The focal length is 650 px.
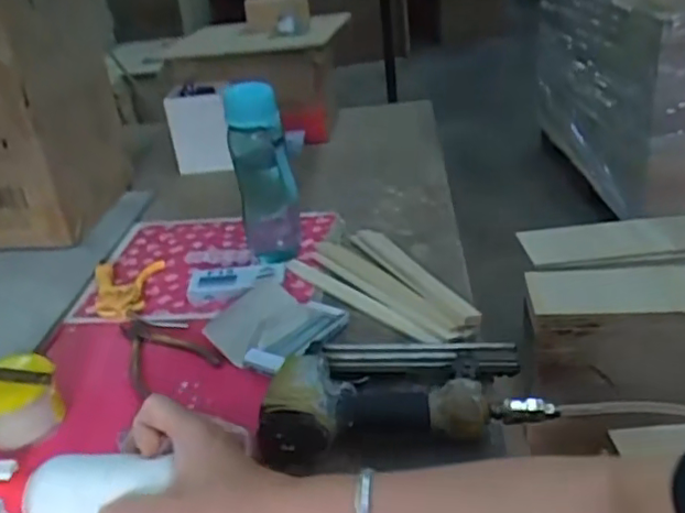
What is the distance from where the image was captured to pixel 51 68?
1.039 metres

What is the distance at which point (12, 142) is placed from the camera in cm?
90.6

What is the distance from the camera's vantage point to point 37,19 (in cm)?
94.6

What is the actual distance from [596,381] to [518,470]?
0.522 meters

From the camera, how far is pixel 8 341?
79.3 centimetres

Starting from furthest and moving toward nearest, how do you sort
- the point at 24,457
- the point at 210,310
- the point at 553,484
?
1. the point at 210,310
2. the point at 24,457
3. the point at 553,484

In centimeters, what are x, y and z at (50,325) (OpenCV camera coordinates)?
(-37.9, 8.9, 83.8)

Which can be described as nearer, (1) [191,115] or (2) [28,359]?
(2) [28,359]

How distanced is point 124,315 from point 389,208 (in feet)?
1.452

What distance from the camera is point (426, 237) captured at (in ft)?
3.033

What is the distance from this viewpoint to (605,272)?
2.939 feet

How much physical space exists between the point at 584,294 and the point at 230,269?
495 mm

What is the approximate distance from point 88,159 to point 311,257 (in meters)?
0.512

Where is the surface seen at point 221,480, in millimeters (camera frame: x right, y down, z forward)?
(-78, 145, 419)

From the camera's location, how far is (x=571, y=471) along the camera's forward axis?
36.9 cm

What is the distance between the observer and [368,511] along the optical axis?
1.320 feet

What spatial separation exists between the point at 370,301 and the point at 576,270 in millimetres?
314

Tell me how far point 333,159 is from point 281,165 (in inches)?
18.40

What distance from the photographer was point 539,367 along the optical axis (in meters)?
0.846

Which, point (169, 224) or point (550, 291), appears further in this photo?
point (169, 224)

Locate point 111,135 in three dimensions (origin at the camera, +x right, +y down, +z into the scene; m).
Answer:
(-0.421, -0.220, 1.182)

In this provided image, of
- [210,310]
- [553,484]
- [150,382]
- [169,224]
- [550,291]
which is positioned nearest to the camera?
[553,484]

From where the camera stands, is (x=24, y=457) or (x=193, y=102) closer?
(x=24, y=457)
